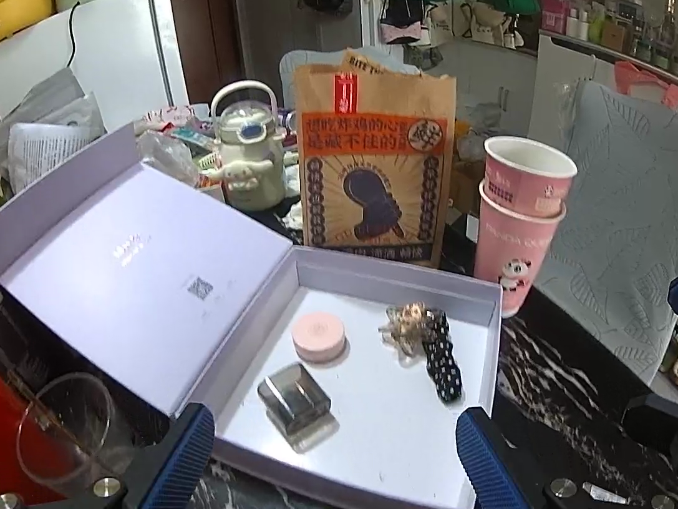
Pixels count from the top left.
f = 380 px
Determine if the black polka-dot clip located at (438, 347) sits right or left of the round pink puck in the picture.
Right.

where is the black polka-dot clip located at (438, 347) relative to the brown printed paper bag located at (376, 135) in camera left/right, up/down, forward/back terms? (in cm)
Right 5.4cm, down 19.3cm, forward 0.3cm.

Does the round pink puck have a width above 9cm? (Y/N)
N.

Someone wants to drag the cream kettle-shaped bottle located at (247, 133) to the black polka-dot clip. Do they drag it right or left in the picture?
Right.

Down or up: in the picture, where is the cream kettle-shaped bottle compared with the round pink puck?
Up.

